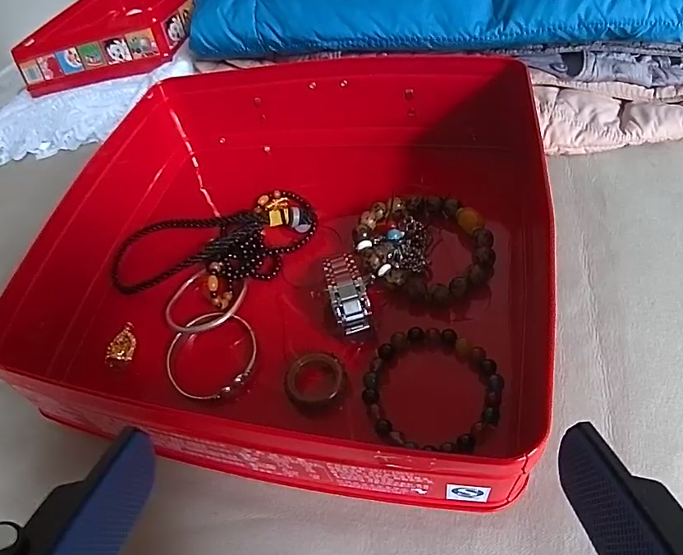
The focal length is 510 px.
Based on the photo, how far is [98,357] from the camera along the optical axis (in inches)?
10.31

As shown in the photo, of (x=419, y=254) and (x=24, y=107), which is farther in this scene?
(x=24, y=107)

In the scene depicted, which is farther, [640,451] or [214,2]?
[214,2]

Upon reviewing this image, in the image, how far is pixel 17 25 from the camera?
692 mm

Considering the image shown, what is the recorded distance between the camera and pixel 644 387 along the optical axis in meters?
0.195

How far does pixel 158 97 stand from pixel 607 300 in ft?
1.014

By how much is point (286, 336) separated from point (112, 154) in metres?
0.161

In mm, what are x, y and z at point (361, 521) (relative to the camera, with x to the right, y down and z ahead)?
(8, 98, 186)

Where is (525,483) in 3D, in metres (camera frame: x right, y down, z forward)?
(0.072, 0.081, 0.177)

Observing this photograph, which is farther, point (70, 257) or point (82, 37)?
point (82, 37)

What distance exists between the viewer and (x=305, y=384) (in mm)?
231

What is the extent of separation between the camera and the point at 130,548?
18.9cm

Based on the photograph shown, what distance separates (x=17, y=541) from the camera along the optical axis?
6.1cm

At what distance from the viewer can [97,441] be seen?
8.97 inches

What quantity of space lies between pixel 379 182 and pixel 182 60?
0.781 feet

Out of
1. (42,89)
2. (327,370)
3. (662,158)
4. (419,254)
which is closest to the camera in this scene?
(327,370)

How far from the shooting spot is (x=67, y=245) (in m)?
0.257

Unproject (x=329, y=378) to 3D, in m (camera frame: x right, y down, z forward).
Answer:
(-0.006, 0.047, 0.230)

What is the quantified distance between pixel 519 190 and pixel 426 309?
0.094m

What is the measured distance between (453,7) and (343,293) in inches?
8.69

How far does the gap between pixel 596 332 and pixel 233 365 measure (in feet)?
0.582

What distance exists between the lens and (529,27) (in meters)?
0.290

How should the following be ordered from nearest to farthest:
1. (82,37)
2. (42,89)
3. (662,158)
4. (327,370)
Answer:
(327,370)
(662,158)
(82,37)
(42,89)
